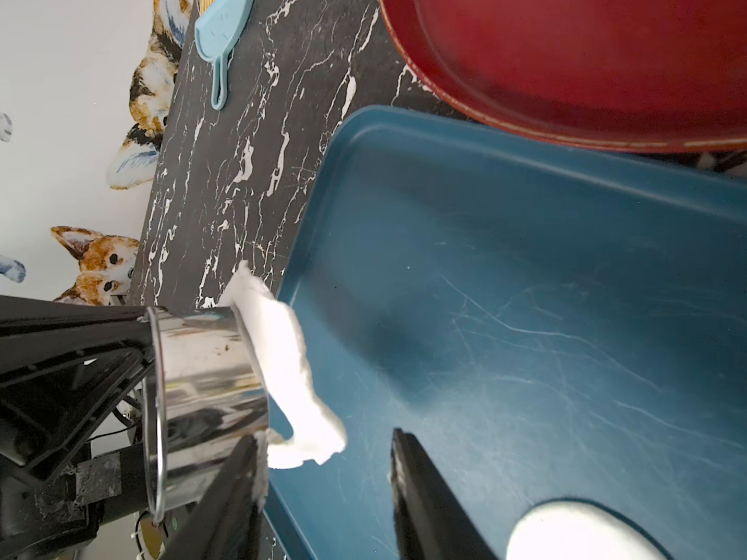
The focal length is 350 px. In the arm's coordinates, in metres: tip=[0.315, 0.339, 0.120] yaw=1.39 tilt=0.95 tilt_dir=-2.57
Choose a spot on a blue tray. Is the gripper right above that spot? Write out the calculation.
Blue tray: at (581, 313)
Spot straight below the gripper: (477, 395)
Offset right in the image ≈ 0.044 m
Offset up in the image ≈ 0.036 m
Image right, in the arm's axes = (cos(yaw), sin(yaw)) = (cos(1.39), sin(1.39)) = (0.180, 0.984)
Image up, in the arm's axes = (-sin(yaw), cos(yaw)) = (-0.984, 0.180)
Move = offset right * image right + offset up * image up = 0.044 * (0.180, 0.984) + 0.036 * (-0.984, 0.180) = (-0.028, 0.050) m
Target = tip + move = (0.315, 0.339) + (-0.028, 0.050) = (0.287, 0.389) m
Length of the move = sqrt((-0.028)^2 + 0.050^2) = 0.057 m
Lined up (within 0.02 m)? 0.057 >= 0.02, so no
